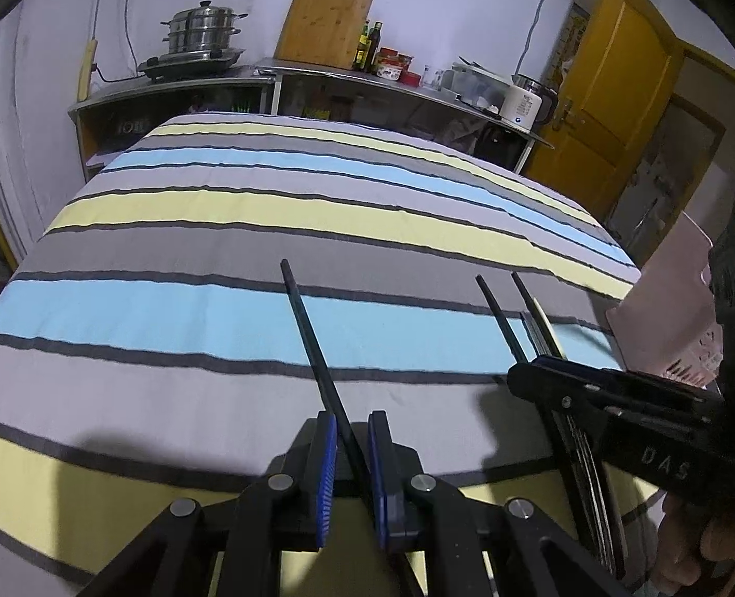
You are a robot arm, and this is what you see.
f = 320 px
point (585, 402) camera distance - 10.3 centimeters
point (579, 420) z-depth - 10.4 centimeters
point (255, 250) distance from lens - 18.4 centimeters
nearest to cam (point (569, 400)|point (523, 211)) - point (569, 400)
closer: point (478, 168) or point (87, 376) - point (87, 376)
